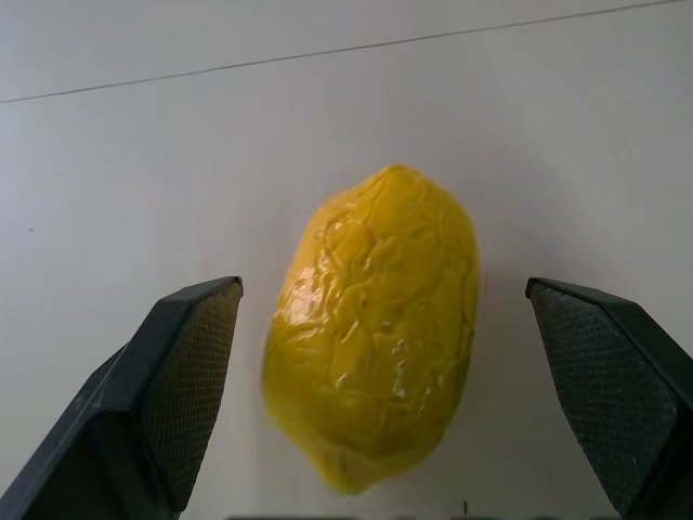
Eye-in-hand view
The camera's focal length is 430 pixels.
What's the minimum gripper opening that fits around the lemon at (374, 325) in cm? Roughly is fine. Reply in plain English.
The span of the lemon at (374, 325) from edge to edge is 4 centimetres.
